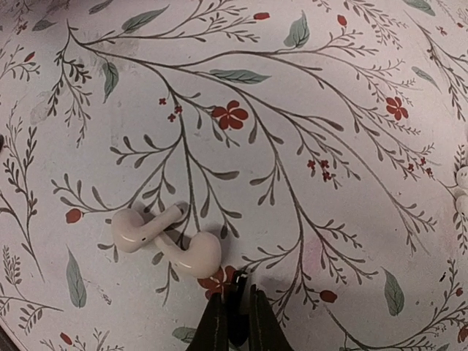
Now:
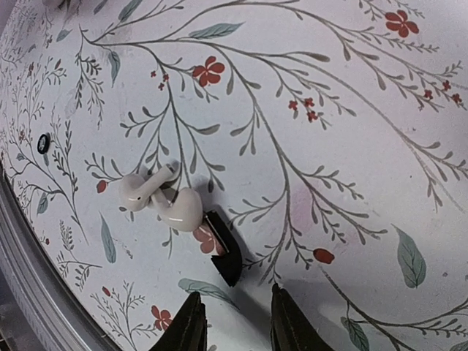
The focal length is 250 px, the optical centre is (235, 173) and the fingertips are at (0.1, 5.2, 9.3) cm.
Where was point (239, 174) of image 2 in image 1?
[256, 222]
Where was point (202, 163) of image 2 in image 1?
[216, 208]
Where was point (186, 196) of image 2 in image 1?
[206, 242]
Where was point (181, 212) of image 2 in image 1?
[199, 259]
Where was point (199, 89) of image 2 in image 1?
[218, 131]
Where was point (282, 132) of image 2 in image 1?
[300, 187]
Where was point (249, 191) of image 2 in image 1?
[265, 240]
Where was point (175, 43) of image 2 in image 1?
[193, 75]
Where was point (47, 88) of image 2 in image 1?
[10, 82]
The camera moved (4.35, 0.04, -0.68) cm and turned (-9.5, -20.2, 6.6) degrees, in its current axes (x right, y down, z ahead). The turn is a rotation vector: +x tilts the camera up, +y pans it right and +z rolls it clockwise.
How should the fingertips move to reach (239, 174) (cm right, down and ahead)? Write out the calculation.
In image 1: (256, 222)
Lens distortion: small
With the camera's turn undone = (256, 222) rotated by (9.5, 20.2, -6.6) degrees = (354, 174)
Disparity in x = 354 − 239 = 115 px
Pixels from centre = 354 − 235 = 119 px
Depth = (focal length × move right − pixels from centre × move ahead) / disparity = (250 × 4.35 − 119 × (-0.68)) / 115 = (1087.5 − (-80.92)) / 115 = 1168.42 / 115 = 10.2 cm
Right of the camera = (x − centre x) × depth / focal length = (239 − 235) × 10.2 / 250 = 0.2 cm
Down from the camera = (y − centre y) × depth / focal length = (174 − 173) × 10.2 / 250 = 0.0 cm
From the fingertips = (right, down, depth) − fingertips = (0.2, 0.0, 10.2) − (0.1, 5.2, 9.3) = (0.1, -5.2, 0.9) cm
If I closed now, would that point be between the fingertips? no
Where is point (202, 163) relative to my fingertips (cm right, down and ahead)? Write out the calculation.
In image 1: (216, 208)
Lens distortion: small
With the camera's turn undone = (216, 208) rotated by (9.5, 20.2, -6.6) degrees = (308, 163)
Disparity in x = 308 − 202 = 106 px
Pixels from centre = 308 − 235 = 73 px
Depth = (focal length × move right − pixels from centre × move ahead) / disparity = (250 × 4.35 − 73 × (-0.68)) / 106 = (1087.5 − (-49.64)) / 106 = 1137.14 / 106 = 10.7 cm
Right of the camera = (x − centre x) × depth / focal length = (202 − 235) × 10.7 / 250 = -1.4 cm
Down from the camera = (y − centre y) × depth / focal length = (163 − 173) × 10.7 / 250 = -0.4 cm
From the fingertips = (right, down, depth) − fingertips = (-1.4, -0.4, 10.7) − (0.1, 5.2, 9.3) = (-1.5, -5.6, 1.4) cm
If I closed now, would that point be between the fingertips? no
